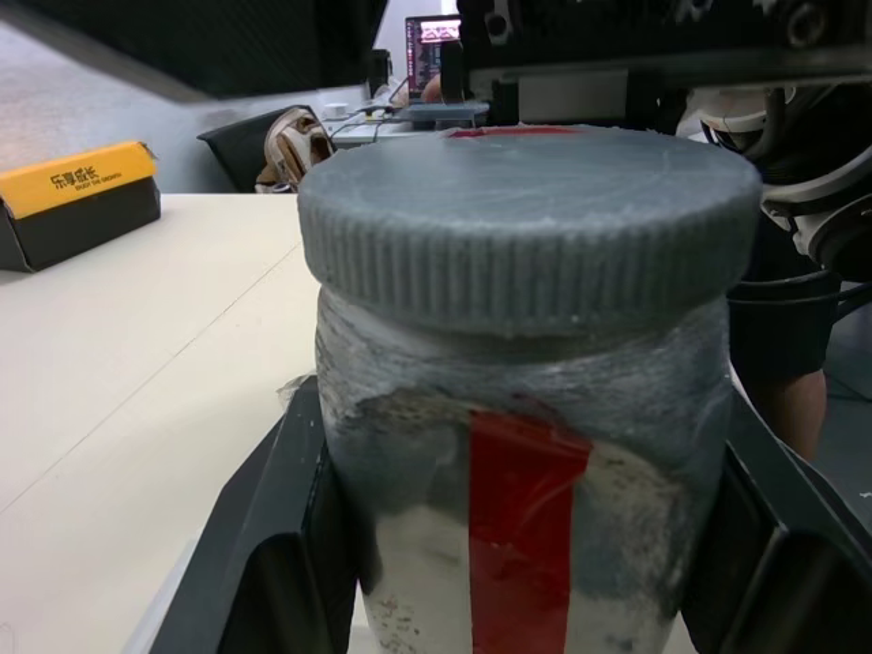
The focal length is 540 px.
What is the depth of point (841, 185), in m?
0.226
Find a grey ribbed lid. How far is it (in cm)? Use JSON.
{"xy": [540, 252], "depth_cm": 5.0}
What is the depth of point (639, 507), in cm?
5.8
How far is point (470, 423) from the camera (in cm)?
5.6
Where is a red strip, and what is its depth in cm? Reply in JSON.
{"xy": [564, 130], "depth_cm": 8.0}
